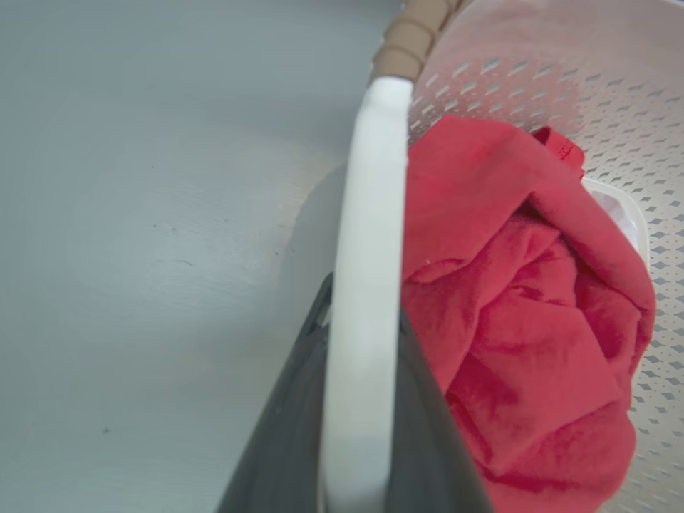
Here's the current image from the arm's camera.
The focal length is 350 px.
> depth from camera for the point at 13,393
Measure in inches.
approx. 7.3 inches
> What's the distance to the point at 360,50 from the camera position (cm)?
approx. 23.4 centimeters
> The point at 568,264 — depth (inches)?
approx. 4.5 inches
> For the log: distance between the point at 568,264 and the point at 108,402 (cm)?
approx. 23.9 centimeters
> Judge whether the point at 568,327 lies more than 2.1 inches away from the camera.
yep
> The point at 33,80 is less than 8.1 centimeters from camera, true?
nope
